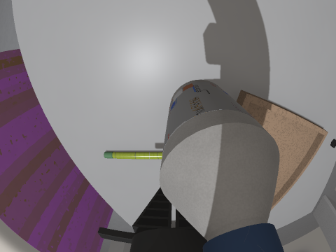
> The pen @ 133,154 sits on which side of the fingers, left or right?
Left, judging by the image.
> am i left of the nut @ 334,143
Yep.
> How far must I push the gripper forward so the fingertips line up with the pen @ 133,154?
Estimated 0.050 m.
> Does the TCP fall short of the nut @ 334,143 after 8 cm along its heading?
Nope.
